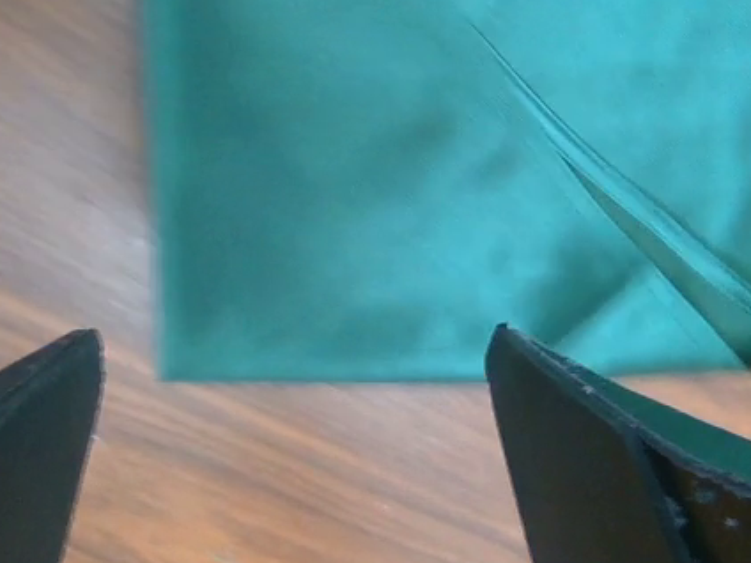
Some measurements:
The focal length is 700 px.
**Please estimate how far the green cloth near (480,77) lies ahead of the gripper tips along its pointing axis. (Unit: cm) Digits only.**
10.7

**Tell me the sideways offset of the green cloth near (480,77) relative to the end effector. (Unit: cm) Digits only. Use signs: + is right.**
+6.0

